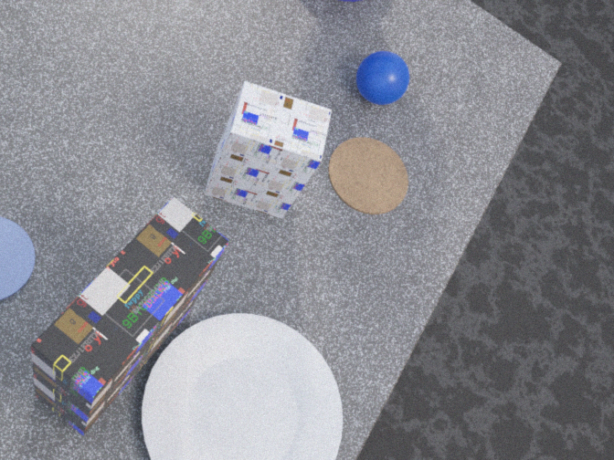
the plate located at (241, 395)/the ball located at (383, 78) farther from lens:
the ball
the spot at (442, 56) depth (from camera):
1067 mm
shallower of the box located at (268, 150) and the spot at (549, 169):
the box located at (268, 150)
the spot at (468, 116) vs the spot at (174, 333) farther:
the spot at (468, 116)
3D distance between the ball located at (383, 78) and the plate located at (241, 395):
417 mm
